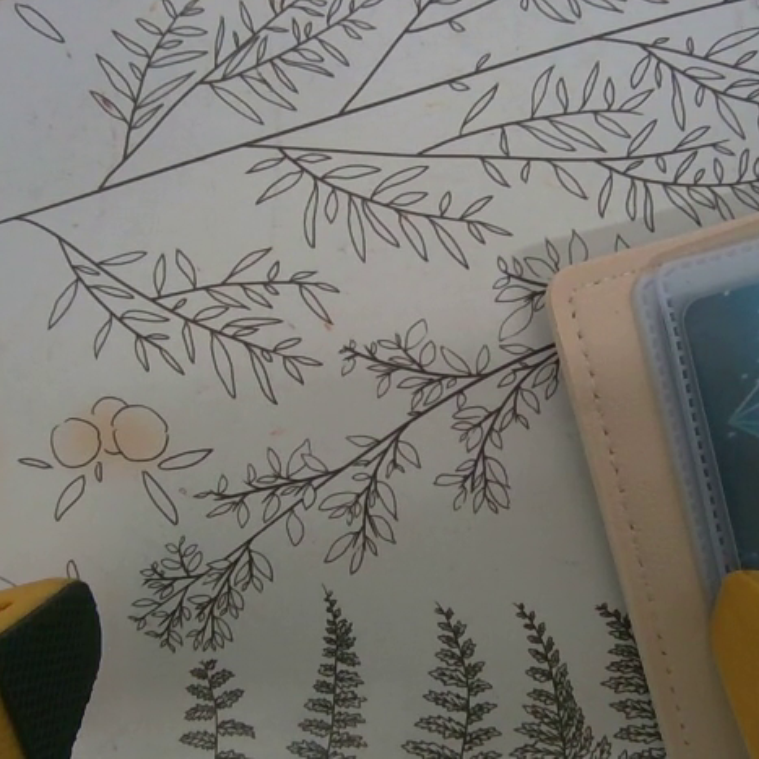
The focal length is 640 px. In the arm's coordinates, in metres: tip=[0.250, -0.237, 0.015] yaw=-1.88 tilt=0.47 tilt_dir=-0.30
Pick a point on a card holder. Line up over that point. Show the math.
Card holder: pixel (611, 304)
Spot straight below the gripper: (403, 589)
Gap right in the picture ≈ 0.032 m
Gap up in the picture ≈ 0.044 m
Picture right, in the arm's axes = (cos(yaw), sin(yaw)) = (cos(-1.88), sin(-1.88)) = (-0.304, -0.953)
Picture up, in the arm's axes = (-sin(yaw), cos(yaw)) = (0.953, -0.304)
Move = gap right · picture right + gap up · picture up = 0.032 · (-0.304, -0.953) + 0.044 · (0.953, -0.304) = (0.032, -0.044) m
Target = tip + move = (0.250, -0.237) + (0.032, -0.044) = (0.282, -0.281) m
Distance to move = √(0.032² + (-0.044)²) = 0.054 m
Lined up before the move (within 0.02 m)? 0.054 ≥ 0.02, so no
